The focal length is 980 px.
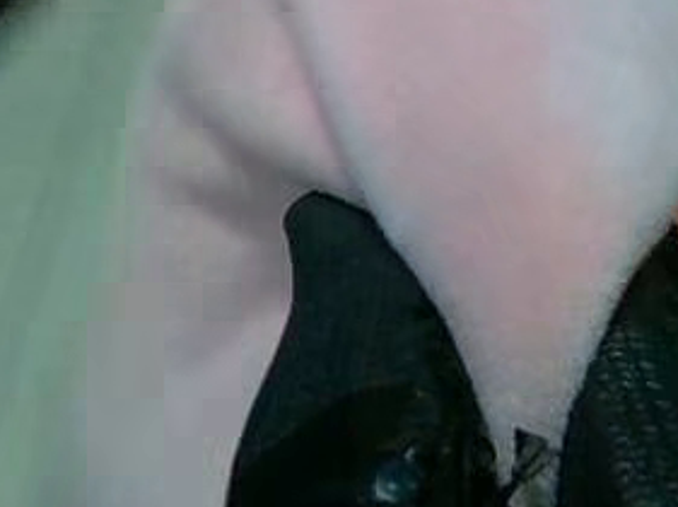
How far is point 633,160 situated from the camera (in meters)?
0.07

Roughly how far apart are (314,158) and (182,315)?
0.157ft

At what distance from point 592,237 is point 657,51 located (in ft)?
0.06

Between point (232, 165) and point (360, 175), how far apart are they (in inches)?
1.52

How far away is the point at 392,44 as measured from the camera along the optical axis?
8.4cm

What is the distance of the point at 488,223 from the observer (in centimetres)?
6.7

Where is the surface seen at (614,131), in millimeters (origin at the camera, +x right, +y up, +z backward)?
(19, 8, -67)

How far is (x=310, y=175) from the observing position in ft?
0.30

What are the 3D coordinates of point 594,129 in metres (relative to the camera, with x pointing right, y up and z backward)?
(0.018, 0.009, -0.067)

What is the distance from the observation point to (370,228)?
0.08 m

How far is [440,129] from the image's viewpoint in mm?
74

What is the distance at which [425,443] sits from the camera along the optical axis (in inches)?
2.35

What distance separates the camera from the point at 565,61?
7.2 centimetres

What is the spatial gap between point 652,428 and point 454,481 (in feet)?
0.04

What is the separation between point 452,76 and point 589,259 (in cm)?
2.1

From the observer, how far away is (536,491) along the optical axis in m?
0.07

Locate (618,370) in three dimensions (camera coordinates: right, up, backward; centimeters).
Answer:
(1.8, -0.7, -6.2)
